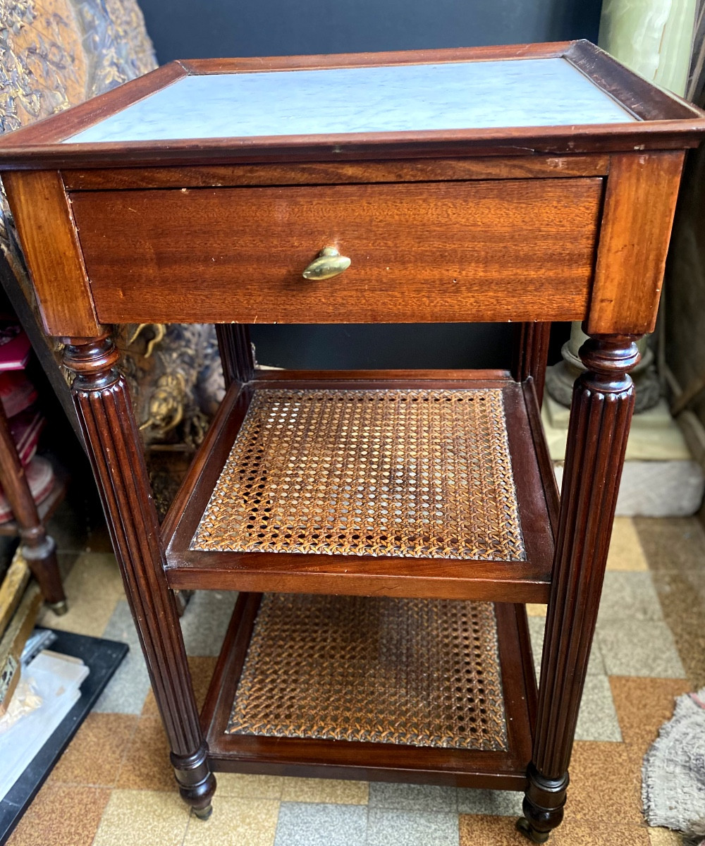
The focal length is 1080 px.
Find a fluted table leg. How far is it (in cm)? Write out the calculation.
Position in the image: (139, 553)
Opposite edges: (88, 340), (203, 813)
Apparent size = sqrt((203 - 88)**2 + (813 - 340)**2) = 487 px
True size ~ 43.9 cm
Distance from the camera = focal length * true size / apparent size = 1080 * 43.9 / 487 = 97.4 cm
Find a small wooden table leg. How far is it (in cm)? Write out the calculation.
Position in the image: (577, 567)
Opposite edges: (539, 838), (611, 339)
Apparent size = sqrt((611 - 539)**2 + (838 - 339)**2) = 504 px
True size ~ 43.1 cm
Distance from the camera = focal length * true size / apparent size = 1080 * 43.1 / 504 = 92.4 cm
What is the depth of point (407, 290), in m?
0.84
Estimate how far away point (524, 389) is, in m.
1.23
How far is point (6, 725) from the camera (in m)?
1.23
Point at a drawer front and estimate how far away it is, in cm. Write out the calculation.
Position in the image: (367, 228)
Opposite edges: (84, 254), (591, 249)
Apparent size = sqrt((591 - 84)**2 + (254 - 249)**2) = 507 px
True size ~ 39.0 cm
Distance from the camera = focal length * true size / apparent size = 1080 * 39.0 / 507 = 83.1 cm
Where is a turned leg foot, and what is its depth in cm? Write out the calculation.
Position in the image: (195, 781)
Opposite edges: (189, 756), (205, 819)
Apparent size = sqrt((205 - 189)**2 + (819 - 756)**2) = 65 px
True size ~ 6.8 cm
Distance from the camera = focal length * true size / apparent size = 1080 * 6.8 / 65 = 113.0 cm
